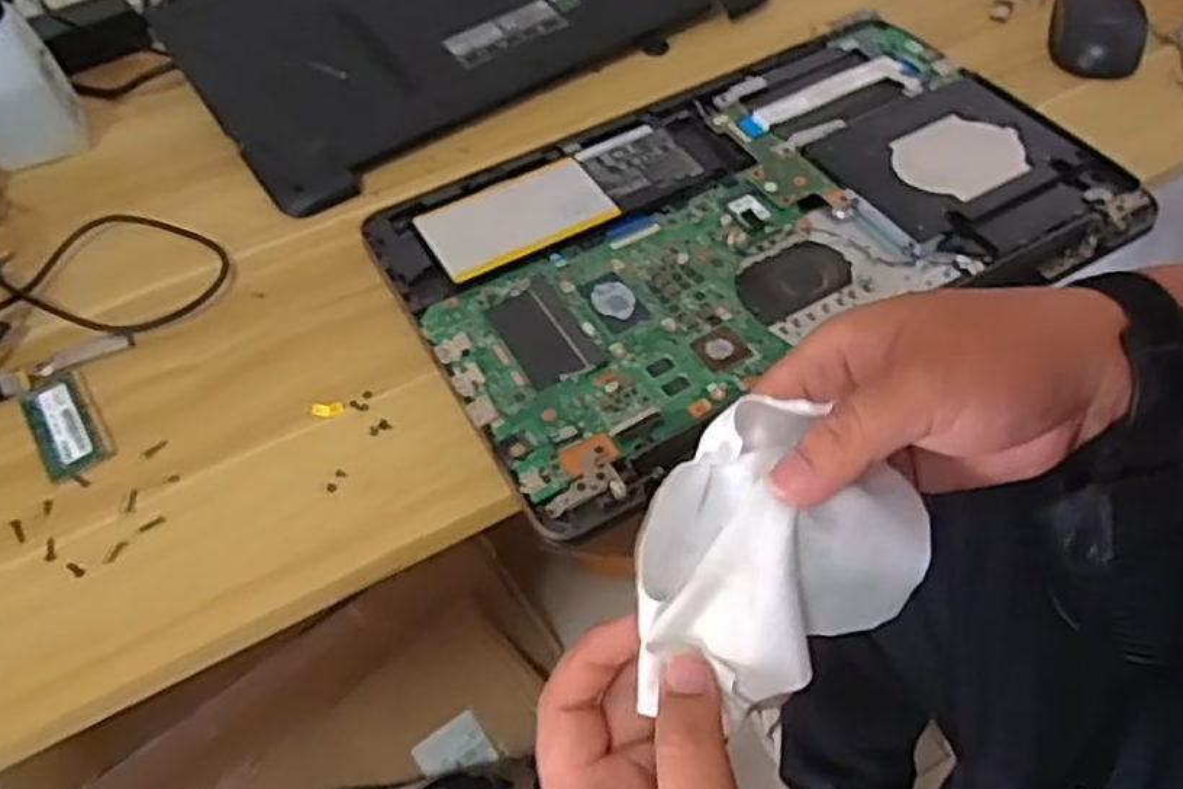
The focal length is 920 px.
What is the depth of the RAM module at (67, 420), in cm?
46.5
